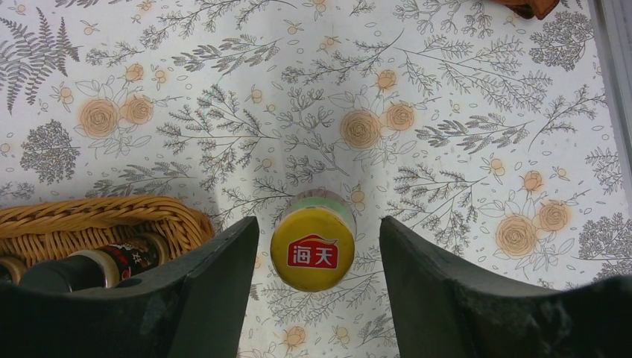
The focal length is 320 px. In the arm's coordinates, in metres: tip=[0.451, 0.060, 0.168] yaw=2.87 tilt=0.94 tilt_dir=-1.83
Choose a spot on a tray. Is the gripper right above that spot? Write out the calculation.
Tray: at (97, 213)
Where the gripper would land: (317, 222)
Error right in the image ≈ -0.180 m
Error up in the image ≈ 0.002 m
Image right, in the arm's axes = (cos(yaw), sin(yaw)) = (cos(2.87), sin(2.87)) = (-0.963, 0.268)
Image up, in the arm's axes = (-sin(yaw), cos(yaw)) = (-0.268, -0.963)
Move = error right · image right + error up · image up = -0.180 · (-0.963, 0.268) + 0.002 · (-0.268, -0.963) = (0.173, -0.050) m
Target = tip + move = (0.451, 0.060) + (0.173, -0.050) = (0.624, 0.010) m
Length of the move = √(0.173² + (-0.050)²) = 0.180 m
Lined up (within 0.02 m)? 0.180 ≥ 0.02, so no
